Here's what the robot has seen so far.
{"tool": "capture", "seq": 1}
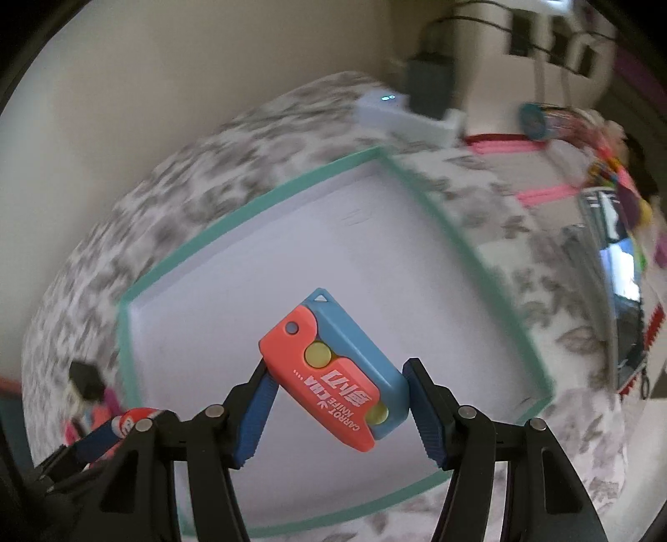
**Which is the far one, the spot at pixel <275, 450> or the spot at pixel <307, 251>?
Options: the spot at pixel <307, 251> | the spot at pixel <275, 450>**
the spot at pixel <307, 251>

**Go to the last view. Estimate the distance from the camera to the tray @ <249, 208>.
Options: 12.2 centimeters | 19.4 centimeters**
19.4 centimeters

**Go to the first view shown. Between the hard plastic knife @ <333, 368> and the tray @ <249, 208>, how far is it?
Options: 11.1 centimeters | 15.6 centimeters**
15.6 centimeters

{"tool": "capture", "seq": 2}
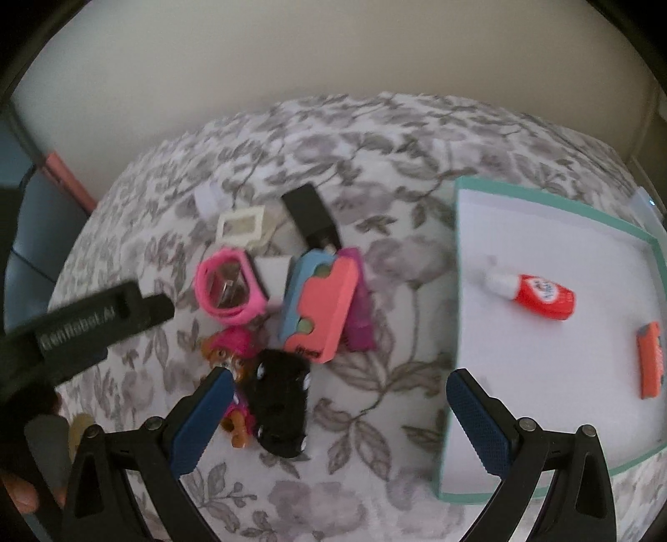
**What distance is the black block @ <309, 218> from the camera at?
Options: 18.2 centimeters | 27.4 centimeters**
18.2 centimeters

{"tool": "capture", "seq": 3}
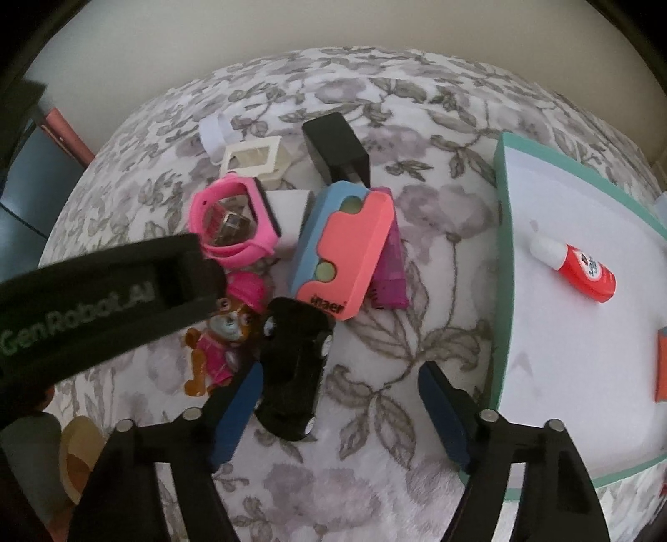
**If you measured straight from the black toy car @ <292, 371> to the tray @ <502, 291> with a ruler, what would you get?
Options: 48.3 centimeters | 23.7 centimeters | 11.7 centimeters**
11.7 centimeters

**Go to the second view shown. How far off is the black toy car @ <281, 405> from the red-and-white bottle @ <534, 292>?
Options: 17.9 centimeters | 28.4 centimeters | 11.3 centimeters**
17.9 centimeters

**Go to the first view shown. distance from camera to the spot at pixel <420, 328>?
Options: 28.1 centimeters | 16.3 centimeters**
16.3 centimeters

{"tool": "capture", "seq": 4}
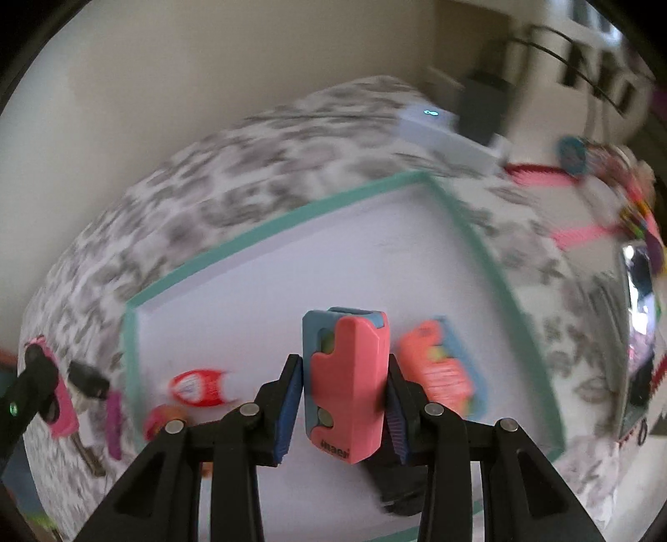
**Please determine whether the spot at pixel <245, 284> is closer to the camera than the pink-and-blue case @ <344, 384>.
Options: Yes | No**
No

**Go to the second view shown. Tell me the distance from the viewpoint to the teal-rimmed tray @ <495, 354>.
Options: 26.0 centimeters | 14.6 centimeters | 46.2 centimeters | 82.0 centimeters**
14.6 centimeters

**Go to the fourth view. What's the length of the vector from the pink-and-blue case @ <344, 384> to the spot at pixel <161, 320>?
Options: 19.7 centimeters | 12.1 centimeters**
19.7 centimeters

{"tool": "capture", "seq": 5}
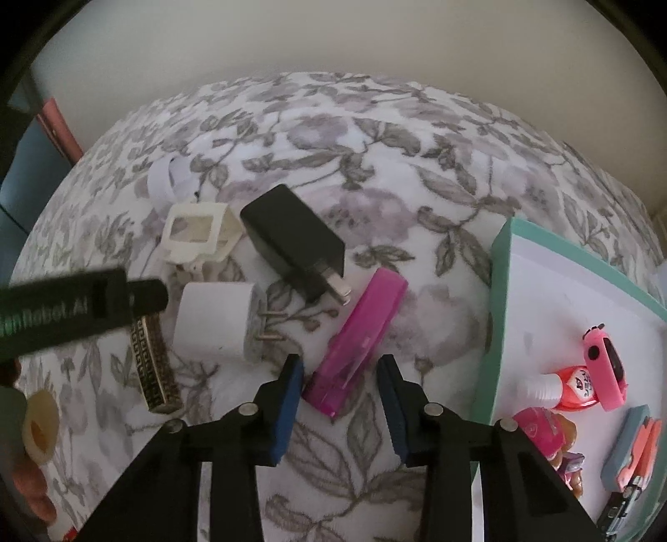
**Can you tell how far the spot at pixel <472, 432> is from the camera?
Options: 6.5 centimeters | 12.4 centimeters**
6.5 centimeters

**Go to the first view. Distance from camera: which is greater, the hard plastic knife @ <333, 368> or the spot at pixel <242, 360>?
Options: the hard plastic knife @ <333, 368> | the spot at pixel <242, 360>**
the spot at pixel <242, 360>

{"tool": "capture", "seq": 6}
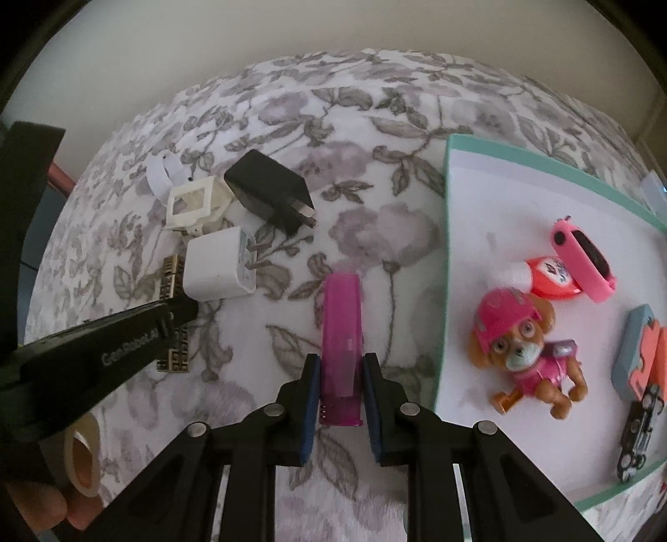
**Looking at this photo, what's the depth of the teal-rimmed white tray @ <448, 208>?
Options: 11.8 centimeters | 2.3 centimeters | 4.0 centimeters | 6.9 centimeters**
11.8 centimeters

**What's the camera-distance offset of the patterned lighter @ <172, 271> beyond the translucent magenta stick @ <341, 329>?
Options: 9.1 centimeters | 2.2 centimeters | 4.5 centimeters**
2.2 centimeters

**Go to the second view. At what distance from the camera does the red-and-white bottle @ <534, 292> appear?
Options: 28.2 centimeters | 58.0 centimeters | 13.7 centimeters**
13.7 centimeters

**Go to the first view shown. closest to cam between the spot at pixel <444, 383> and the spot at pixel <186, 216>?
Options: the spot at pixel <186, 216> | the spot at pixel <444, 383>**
the spot at pixel <444, 383>

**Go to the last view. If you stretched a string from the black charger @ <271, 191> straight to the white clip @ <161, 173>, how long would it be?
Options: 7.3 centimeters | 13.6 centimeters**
13.6 centimeters

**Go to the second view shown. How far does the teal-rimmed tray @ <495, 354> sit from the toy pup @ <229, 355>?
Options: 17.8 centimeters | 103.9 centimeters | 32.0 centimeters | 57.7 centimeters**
17.8 centimeters

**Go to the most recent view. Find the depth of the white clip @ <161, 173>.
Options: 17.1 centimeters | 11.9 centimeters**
17.1 centimeters

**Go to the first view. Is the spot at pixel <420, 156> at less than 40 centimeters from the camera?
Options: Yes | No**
Yes

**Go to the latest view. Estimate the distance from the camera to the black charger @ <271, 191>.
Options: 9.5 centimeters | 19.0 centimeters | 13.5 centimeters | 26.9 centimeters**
13.5 centimeters

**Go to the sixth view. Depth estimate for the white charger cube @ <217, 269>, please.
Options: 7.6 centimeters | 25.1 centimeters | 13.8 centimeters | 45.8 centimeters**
13.8 centimeters

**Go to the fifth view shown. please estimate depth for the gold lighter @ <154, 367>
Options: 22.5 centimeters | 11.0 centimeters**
11.0 centimeters

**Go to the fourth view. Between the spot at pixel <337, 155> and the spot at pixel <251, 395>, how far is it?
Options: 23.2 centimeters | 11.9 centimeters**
23.2 centimeters

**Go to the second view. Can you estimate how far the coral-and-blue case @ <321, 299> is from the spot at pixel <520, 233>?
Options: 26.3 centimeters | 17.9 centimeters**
17.9 centimeters

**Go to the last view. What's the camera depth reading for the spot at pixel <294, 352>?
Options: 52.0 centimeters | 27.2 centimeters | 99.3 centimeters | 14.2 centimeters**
14.2 centimeters

